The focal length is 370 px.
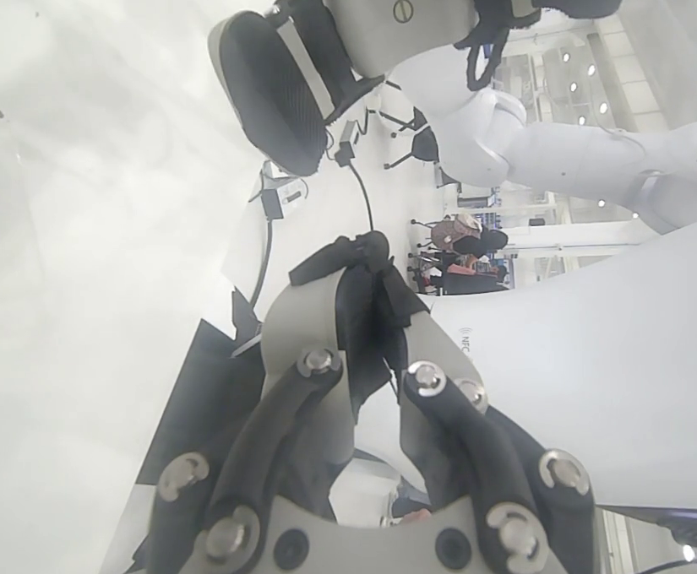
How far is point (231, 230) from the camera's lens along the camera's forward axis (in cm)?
44.2

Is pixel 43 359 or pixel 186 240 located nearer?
pixel 43 359

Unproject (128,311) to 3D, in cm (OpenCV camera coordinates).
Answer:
(-17.6, 1.9, 32.6)

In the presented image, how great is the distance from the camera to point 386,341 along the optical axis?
0.393ft

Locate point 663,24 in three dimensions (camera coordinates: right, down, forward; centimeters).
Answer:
(385.4, -321.1, 418.1)

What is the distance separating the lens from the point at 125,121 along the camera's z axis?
12.82 inches

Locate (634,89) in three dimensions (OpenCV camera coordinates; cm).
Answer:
(366.7, -251.8, 442.4)

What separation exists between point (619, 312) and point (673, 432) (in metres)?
0.10

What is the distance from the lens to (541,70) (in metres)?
5.07

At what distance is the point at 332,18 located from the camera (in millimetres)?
159

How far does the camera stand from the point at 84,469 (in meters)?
0.29

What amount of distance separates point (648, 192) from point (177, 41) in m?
0.54

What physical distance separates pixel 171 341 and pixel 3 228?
0.15m

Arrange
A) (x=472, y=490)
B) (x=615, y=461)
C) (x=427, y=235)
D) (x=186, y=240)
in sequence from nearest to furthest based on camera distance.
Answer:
(x=472, y=490) → (x=615, y=461) → (x=186, y=240) → (x=427, y=235)

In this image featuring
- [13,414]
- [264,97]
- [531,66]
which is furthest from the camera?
[531,66]

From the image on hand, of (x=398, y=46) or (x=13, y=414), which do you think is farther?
(x=13, y=414)

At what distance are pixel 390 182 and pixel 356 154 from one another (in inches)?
34.77

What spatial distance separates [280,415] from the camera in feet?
0.27

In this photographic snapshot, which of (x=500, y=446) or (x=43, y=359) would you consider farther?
(x=43, y=359)

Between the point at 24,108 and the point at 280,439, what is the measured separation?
304 mm

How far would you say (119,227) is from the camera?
12.56 inches

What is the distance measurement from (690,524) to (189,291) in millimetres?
470

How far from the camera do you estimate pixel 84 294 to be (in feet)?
0.97
